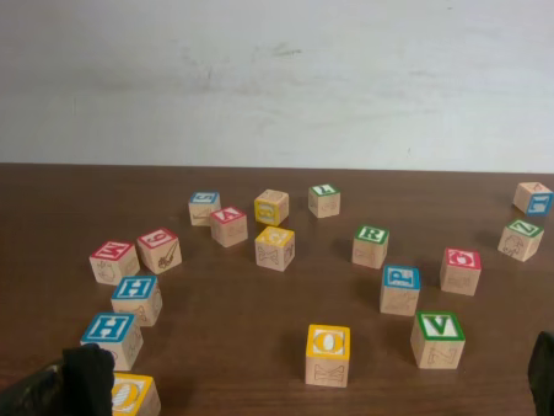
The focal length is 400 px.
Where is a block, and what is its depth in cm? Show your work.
Location: (328, 346)
Edge pixels: (325, 386), (330, 326)
Apparent size = √((330 - 325)² + (386 - 326)²) = 60 px
Actual size ≈ 4.2 cm
Depth = focal length · actual size / apparent size = 400 · 4.2 / 60 = 28.0 cm
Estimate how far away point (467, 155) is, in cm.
61.9
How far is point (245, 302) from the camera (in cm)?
36.6
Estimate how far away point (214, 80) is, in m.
0.57
